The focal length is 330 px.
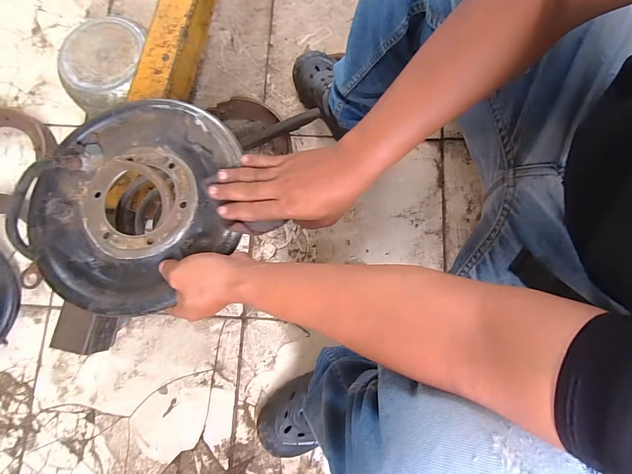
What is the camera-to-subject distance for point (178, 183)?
1.326 ft

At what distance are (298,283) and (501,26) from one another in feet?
0.86

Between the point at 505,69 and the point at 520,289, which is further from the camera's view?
the point at 505,69

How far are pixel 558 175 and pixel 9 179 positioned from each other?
96.7cm

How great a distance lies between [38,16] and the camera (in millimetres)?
792

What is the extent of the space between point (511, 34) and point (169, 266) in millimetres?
381

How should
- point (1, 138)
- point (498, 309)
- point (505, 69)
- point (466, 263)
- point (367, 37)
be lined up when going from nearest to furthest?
point (498, 309), point (505, 69), point (466, 263), point (367, 37), point (1, 138)

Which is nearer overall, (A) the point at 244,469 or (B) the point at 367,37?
(B) the point at 367,37

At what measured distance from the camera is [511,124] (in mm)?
351

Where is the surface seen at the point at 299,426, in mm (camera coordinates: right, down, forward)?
(-29, 328, 572)

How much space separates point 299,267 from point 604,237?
0.826 ft

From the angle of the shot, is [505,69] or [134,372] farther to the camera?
[134,372]

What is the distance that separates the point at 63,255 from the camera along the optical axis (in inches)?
15.63

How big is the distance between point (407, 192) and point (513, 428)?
21.83 inches

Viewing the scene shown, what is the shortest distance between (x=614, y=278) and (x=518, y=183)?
0.14 metres

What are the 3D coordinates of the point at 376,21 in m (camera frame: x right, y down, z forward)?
(0.081, -0.290, 0.444)

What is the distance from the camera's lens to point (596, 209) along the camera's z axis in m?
0.28

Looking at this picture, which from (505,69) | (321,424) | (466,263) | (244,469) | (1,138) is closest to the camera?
(505,69)

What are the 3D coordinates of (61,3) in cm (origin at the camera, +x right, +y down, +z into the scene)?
(-62.1, -57.1, 80.6)

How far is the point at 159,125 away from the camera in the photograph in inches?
16.83

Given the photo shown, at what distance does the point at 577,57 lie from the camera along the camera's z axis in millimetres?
318

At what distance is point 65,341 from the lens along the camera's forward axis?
1.648ft

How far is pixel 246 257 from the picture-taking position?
1.165 ft
